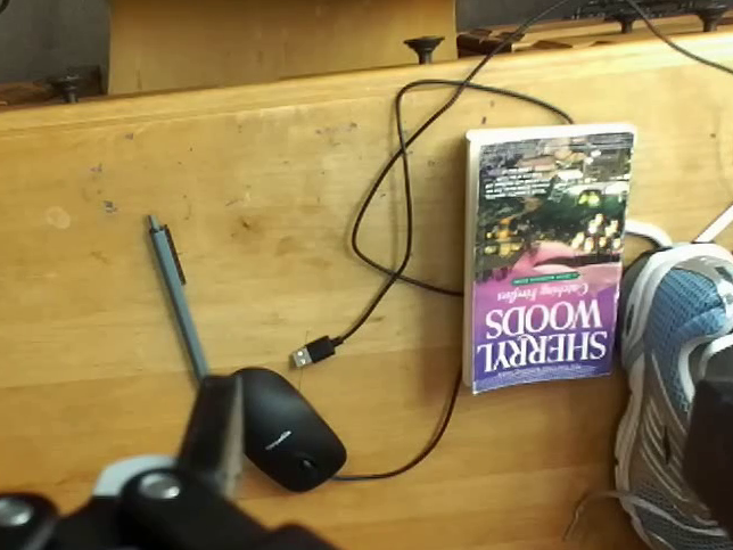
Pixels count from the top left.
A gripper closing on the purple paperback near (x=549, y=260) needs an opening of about 102 mm.
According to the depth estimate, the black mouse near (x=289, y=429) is 583 mm from the camera.
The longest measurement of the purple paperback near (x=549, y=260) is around 170 mm.
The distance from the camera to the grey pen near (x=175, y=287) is 562 mm.
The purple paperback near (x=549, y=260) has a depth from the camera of 534 mm.
